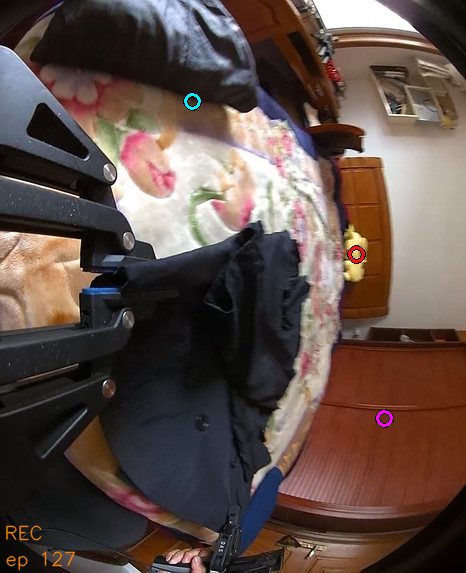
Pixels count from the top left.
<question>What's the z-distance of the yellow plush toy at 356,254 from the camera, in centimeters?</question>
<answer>146 cm</answer>
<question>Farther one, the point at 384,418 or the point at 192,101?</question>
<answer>the point at 384,418</answer>
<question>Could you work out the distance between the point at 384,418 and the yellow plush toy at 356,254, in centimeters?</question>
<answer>116 cm</answer>
